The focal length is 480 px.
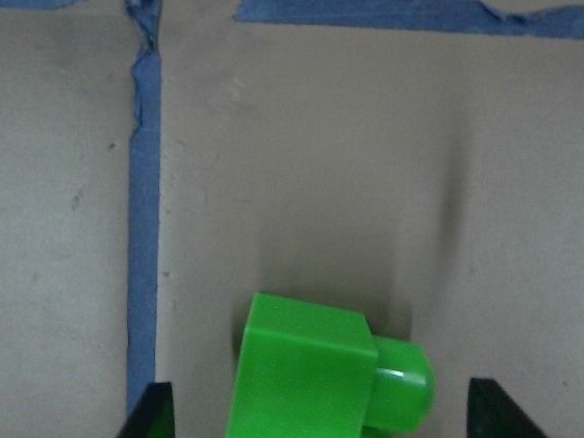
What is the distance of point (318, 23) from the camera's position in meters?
0.15

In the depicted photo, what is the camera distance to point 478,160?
15.5cm

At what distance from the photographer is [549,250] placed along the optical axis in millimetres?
159

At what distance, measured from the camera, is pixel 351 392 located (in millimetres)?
135

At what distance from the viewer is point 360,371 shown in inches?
5.28

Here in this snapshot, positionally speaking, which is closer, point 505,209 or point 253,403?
point 253,403

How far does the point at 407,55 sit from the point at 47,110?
4.58 inches

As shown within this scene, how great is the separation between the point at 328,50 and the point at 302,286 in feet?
0.25

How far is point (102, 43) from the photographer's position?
5.98 inches

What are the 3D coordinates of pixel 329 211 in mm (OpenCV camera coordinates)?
(12, -2, 159)

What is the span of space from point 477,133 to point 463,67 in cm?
2.1

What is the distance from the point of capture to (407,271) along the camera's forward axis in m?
0.16

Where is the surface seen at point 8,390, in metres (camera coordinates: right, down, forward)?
(-0.103, 0.062, 0.173)

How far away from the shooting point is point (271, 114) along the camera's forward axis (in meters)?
0.15

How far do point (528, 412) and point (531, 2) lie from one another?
0.14 meters

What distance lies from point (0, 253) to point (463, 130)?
16.0 cm

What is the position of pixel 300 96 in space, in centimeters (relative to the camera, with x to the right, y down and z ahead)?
(0.3, -3.9, 15.3)

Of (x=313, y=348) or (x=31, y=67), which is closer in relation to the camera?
(x=313, y=348)

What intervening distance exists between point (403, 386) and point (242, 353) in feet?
0.16

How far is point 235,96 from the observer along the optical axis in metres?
0.15
